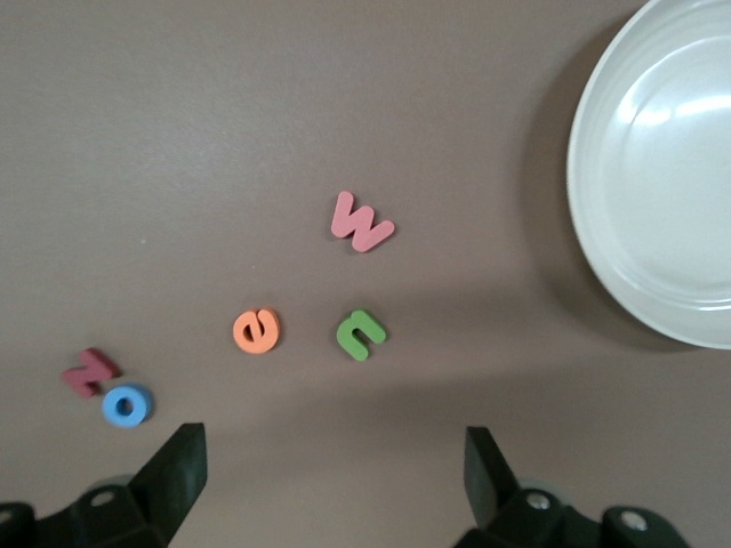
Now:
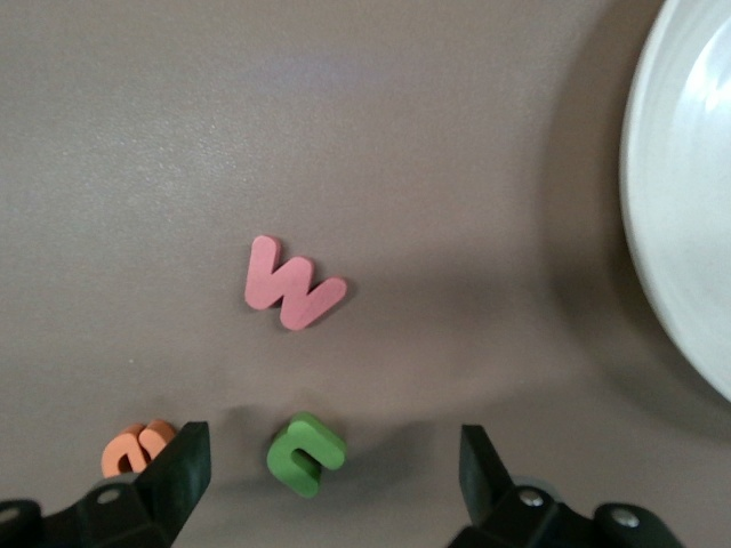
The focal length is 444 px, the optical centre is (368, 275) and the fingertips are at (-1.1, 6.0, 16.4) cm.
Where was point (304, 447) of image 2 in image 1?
[360, 328]
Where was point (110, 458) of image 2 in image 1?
[238, 326]
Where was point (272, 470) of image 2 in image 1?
[339, 341]
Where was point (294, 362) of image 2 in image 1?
[357, 273]
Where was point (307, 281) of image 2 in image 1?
[370, 221]
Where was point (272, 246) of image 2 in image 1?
[350, 198]
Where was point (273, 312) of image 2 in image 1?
[347, 240]
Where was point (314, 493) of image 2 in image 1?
[365, 358]
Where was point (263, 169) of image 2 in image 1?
[346, 149]
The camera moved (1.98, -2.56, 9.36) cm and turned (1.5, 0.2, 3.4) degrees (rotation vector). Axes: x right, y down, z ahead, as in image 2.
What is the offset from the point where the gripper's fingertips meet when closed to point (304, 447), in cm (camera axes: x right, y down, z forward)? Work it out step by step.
Same point in image 1: (360, 328)
Lens distortion: small
Without the rotation = (360, 328) rotated by (-1.5, -0.2, -3.4) degrees = (362, 340)
Disparity in y = 340 − 447 = -107 px
Pixels from centre = 340 − 275 = 65 px
Depth = (focal length × move down − pixels from centre × move ahead) / disparity = (444 × (-2.56) − 65 × 9.36) / (-107) = (-1136.64 − 608.4) / (-107) = -1745.04 / (-107) = 16.3 cm
Right of the camera = (x − centre x) × depth / focal length = (304 − 368) × 16.3 / 444 = -2.3 cm
Down from the camera = (y − centre y) × depth / focal length = (447 − 275) × 16.3 / 444 = 6.3 cm
Offset = (right, down, depth) − fingertips = (-2.3, 6.3, 16.3) − (-1.1, 6.0, 16.4) = (-1.2, 0.3, -0.1) cm
Would closing now pinch that exact spot? yes
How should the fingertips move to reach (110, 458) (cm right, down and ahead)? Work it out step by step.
Same point in image 1: (238, 326)
Lens distortion: small
Without the rotation = (238, 326) rotated by (-1.5, -0.2, -3.4) degrees = (239, 346)
Disparity in x = 239 − 110 = 129 px
Pixels from centre = 239 − 368 = -129 px
Depth = (focal length × move right − pixels from centre × move ahead) / disparity = (444 × 1.98 − (-129) × 9.36) / 129 = (879.12 − (-1207.44)) / 129 = 2086.56 / 129 = 16.2 cm
Right of the camera ≈ -9.6 cm
Down from the camera ≈ 6.8 cm
Offset = (right, down, depth) − fingertips = (-9.6, 6.8, 16.2) − (-1.1, 6.0, 16.4) = (-8.5, 0.8, -0.2) cm
Would closing now pinch that exact spot? no
